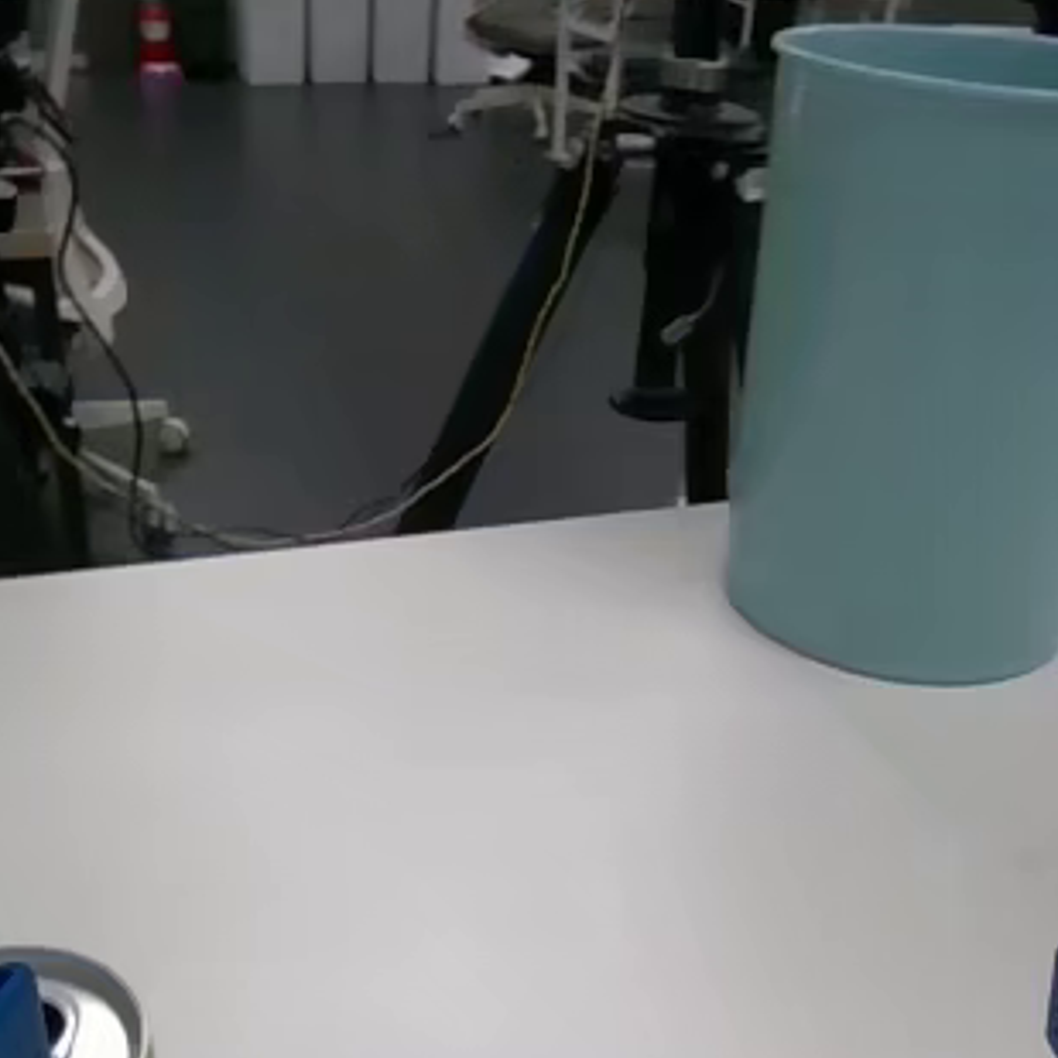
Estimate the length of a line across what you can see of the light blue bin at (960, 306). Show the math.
Physical size ≈ 26.6 cm
Edges: (946, 682), (1013, 31)
Size in pixels = √((1013 - 946)² + (682 - 31)²) = 654 px
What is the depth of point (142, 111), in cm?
581.7
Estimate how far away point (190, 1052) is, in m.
0.345
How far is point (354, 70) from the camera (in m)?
6.334
